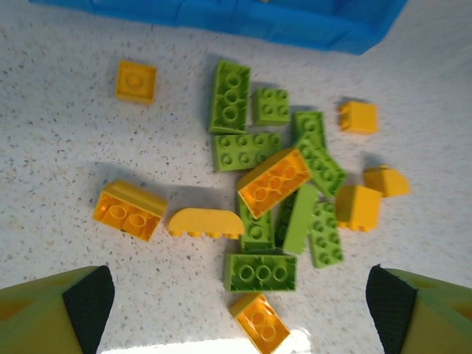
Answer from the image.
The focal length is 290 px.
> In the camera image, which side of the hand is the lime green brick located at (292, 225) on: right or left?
right
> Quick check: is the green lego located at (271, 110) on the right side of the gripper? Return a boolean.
true
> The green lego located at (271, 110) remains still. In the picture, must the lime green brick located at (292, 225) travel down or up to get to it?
up
